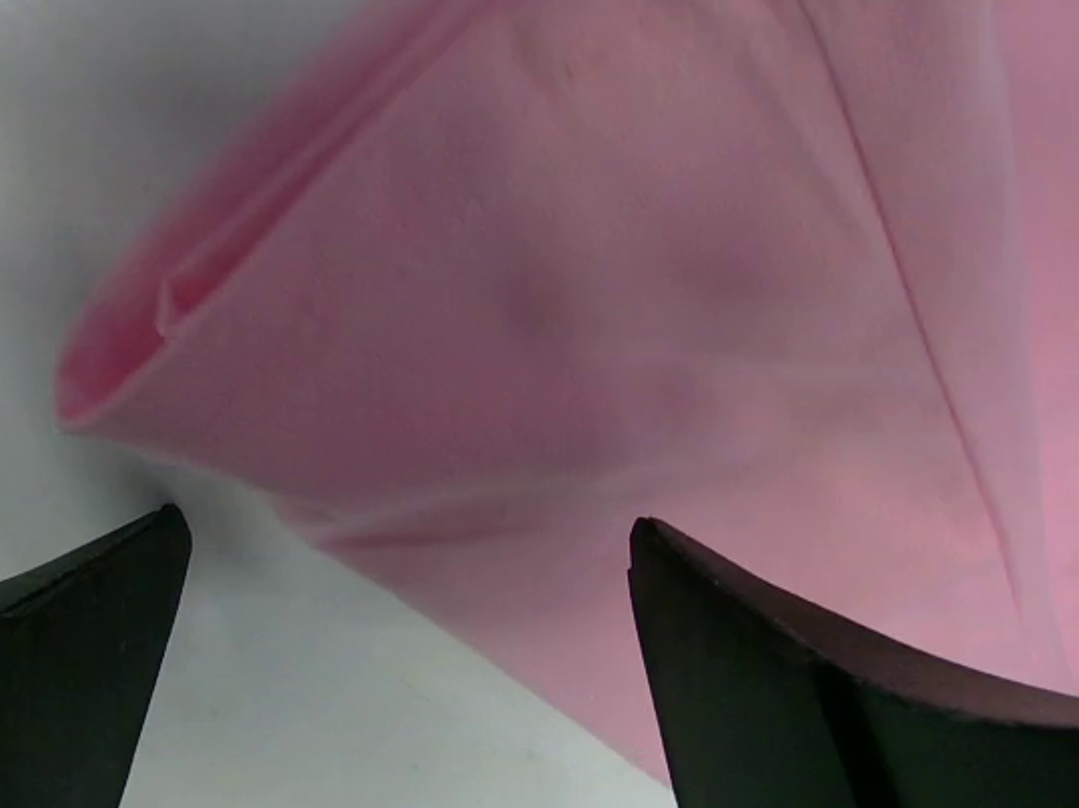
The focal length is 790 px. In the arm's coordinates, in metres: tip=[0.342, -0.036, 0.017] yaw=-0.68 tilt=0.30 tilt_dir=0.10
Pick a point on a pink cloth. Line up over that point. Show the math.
Pink cloth: at (604, 241)
Going straight down, the gripper lands at: (396, 503)
Gap right in the picture ≈ 0.035 m
Gap up in the picture ≈ 0.053 m
Picture right, in the arm's axes = (cos(yaw), sin(yaw)) = (cos(-0.68), sin(-0.68)) = (0.778, -0.629)
Picture up, in the arm's axes = (-sin(yaw), cos(yaw)) = (0.629, 0.778)
Move = gap right × picture right + gap up × picture up = 0.035 × (0.778, -0.629) + 0.053 × (0.629, 0.778) = (0.061, 0.019) m
Target = tip + move = (0.342, -0.036) + (0.061, 0.019) = (0.403, -0.017) m
Length of the move = √(0.061² + 0.019²) = 0.064 m
Lined up before moving (within 0.02 m)? 0.064 ≥ 0.02, so no
